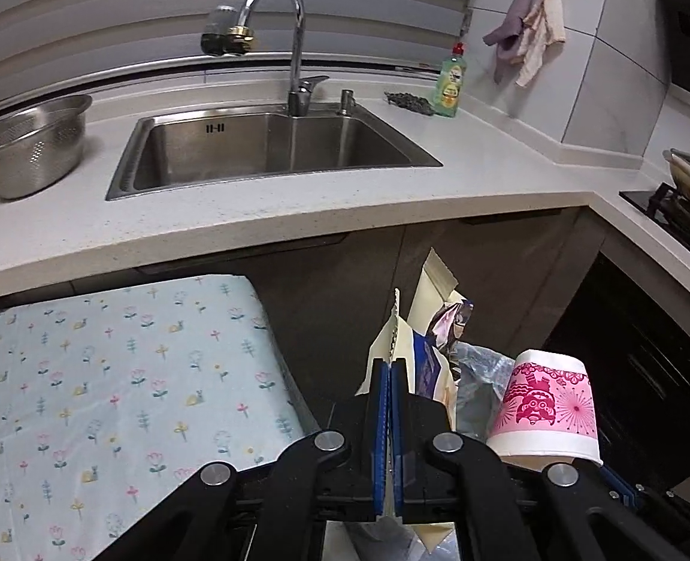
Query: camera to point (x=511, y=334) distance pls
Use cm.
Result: 103.2 cm or so.
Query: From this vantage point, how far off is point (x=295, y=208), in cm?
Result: The camera is 46.7 cm from point (x=295, y=208).
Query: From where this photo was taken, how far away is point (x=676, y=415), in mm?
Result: Roughly 554 mm.
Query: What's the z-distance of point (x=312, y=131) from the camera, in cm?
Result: Close to 85.5 cm.
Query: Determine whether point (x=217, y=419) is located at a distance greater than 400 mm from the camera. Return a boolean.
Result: false
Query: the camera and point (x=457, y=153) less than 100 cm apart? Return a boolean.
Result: true
